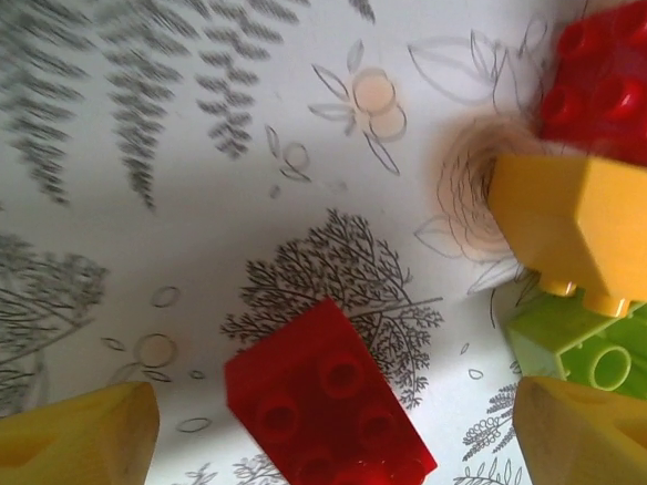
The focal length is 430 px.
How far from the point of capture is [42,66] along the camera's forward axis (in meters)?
0.087

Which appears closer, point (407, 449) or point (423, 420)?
point (407, 449)

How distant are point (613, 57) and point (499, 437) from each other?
0.368 feet

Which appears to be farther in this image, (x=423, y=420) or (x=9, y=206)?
(x=423, y=420)

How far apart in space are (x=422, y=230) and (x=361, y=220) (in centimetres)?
1.7

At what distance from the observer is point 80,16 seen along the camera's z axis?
8.7 centimetres

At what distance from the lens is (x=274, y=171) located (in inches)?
4.03

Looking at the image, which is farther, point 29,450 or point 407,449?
point 407,449

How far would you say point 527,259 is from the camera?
11.9cm

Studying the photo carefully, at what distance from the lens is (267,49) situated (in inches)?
3.81

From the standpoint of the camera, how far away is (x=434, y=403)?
12.7 centimetres

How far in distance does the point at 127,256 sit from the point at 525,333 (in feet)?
0.343

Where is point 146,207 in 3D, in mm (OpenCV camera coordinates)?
(-40, -8, 97)

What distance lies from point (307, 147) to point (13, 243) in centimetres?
6.8

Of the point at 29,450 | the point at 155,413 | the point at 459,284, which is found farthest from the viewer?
the point at 459,284

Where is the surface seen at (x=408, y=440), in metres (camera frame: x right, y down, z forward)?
(0.020, 0.047, 0.103)

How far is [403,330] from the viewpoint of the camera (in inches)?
4.71

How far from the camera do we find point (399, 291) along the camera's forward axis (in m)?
0.117

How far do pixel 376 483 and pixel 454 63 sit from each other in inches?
4.13

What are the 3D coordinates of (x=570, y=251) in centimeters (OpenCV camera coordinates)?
(5.7, 0.2, 9.8)

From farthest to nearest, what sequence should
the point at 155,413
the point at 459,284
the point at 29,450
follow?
1. the point at 459,284
2. the point at 155,413
3. the point at 29,450

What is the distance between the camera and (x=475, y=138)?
11.3cm

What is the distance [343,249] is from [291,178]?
0.022 metres
